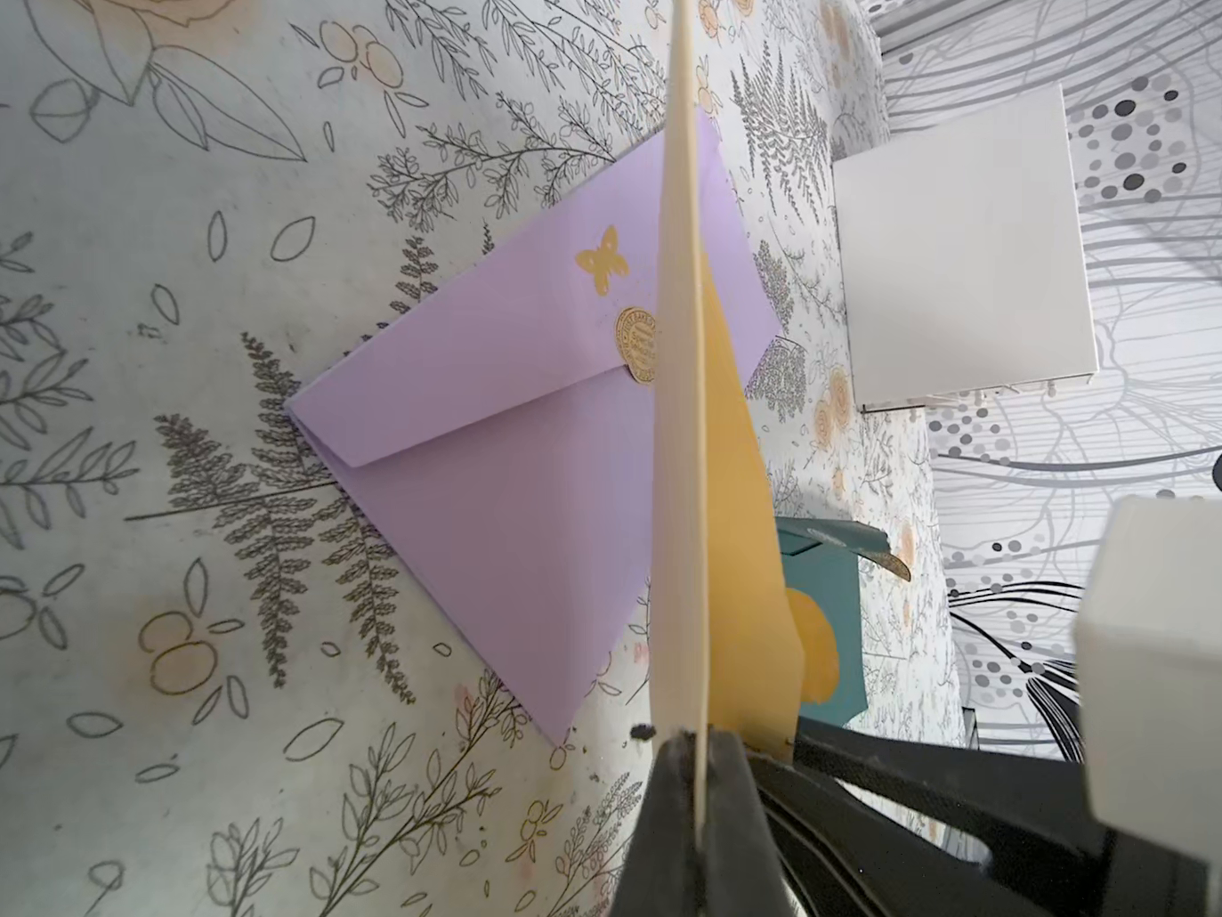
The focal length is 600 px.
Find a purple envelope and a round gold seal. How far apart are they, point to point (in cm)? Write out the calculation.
Purple envelope: at (481, 426), depth ≈ 15.6 cm
Round gold seal: at (635, 325), depth ≈ 21.5 cm
Offset across the image ≈ 4.8 cm
Depth offset = 21.5 − 15.6 = 5.9 cm
Total distance = √(offset across the image² + depth offset²) = √(4.8² + 5.9²) = 7.6 cm
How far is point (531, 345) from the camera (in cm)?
17.4
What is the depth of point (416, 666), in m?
0.135
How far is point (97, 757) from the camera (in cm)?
9.0
